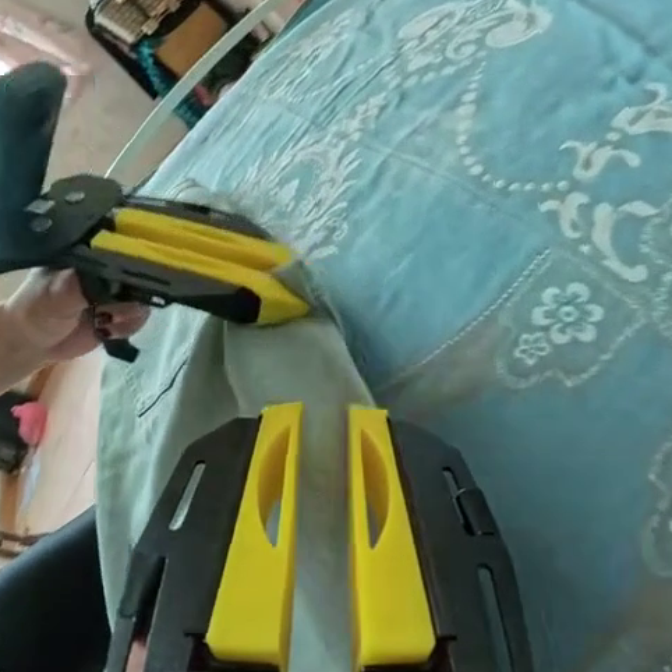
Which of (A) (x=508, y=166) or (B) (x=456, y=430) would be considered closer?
(B) (x=456, y=430)

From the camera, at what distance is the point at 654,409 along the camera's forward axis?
16.6 centimetres

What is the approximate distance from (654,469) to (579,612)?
82 mm

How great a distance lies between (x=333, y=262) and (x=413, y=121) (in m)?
0.191

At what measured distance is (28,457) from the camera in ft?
10.031

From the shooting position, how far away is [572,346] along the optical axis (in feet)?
0.688

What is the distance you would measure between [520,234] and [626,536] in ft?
0.674

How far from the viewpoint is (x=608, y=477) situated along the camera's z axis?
16.5 centimetres

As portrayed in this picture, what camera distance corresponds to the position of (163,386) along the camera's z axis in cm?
41.2

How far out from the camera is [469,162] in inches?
12.92

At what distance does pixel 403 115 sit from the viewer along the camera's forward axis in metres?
0.421

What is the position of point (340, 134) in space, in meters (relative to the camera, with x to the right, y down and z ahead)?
(0.007, -0.258, 0.479)

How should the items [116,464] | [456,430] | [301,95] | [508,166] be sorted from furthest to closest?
[301,95] > [116,464] > [508,166] > [456,430]

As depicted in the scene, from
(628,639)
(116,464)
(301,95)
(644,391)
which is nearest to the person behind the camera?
(628,639)

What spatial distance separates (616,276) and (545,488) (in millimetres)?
137

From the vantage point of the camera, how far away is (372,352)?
0.966ft

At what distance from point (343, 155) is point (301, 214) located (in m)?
0.089

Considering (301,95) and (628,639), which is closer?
(628,639)

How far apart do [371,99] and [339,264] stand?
277mm

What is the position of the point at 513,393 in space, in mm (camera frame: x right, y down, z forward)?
(105, 31, 218)

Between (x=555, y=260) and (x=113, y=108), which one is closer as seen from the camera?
(x=555, y=260)

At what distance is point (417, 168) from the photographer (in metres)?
0.363

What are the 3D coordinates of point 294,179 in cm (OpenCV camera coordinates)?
(-5.0, -20.1, 48.9)
